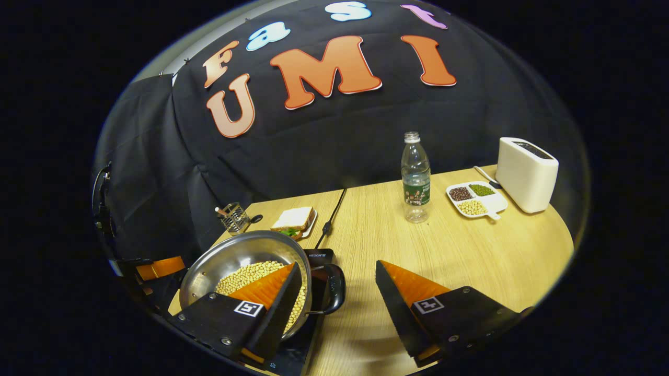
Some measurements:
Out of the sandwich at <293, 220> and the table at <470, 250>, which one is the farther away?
It would be the sandwich.
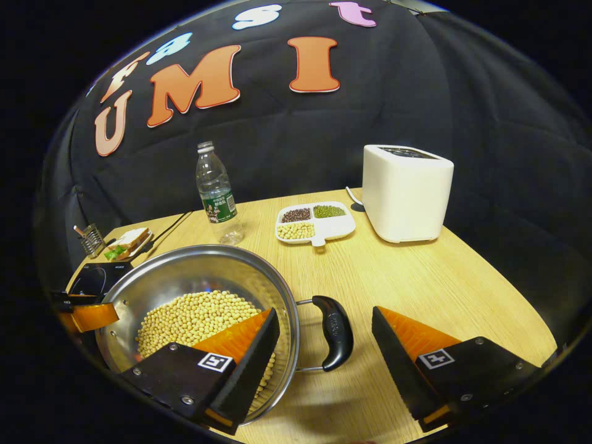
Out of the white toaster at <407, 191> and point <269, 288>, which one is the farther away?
It would be the white toaster at <407, 191>.
